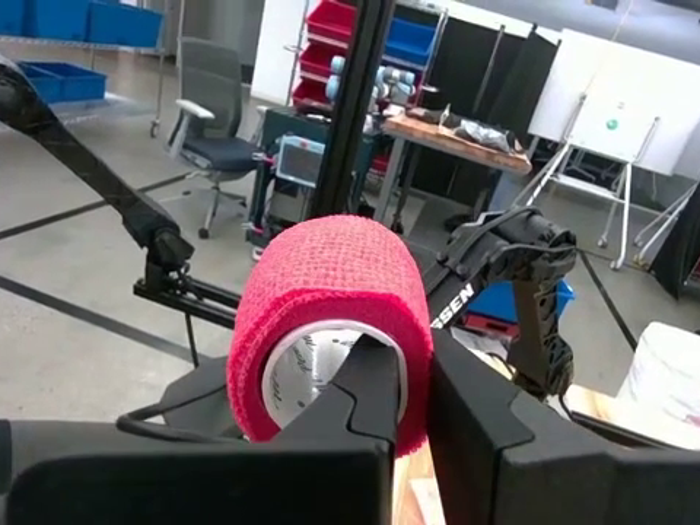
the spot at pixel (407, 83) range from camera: 3.2 meters
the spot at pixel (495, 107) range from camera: 3.9 meters
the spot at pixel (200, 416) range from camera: 0.3 meters
